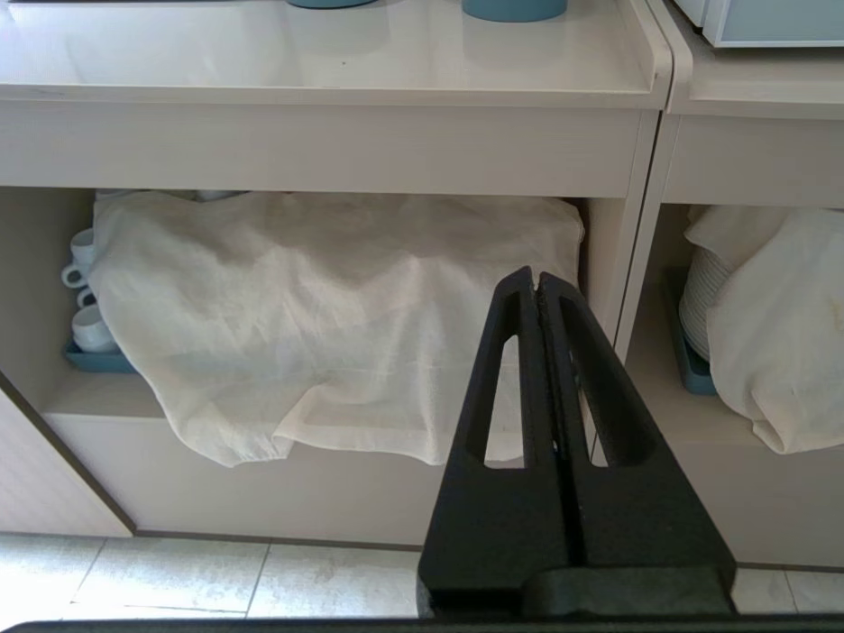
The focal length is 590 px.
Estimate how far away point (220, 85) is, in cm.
50.3
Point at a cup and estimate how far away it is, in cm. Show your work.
Location: (89, 329)
Edge pixels: (79, 310), (101, 353)
Apparent size = sqrt((101 - 79)^2 + (353 - 310)^2) = 48 px
Actual size ≈ 7.2 cm
Depth = focal length * actual size / apparent size = 590 * 7.2 / 48 = 88.5 cm
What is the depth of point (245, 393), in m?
0.865
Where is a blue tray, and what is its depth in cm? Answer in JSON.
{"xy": [694, 365], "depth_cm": 87.1}
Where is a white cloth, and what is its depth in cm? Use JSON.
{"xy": [293, 302], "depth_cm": 79.9}
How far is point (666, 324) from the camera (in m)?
0.971
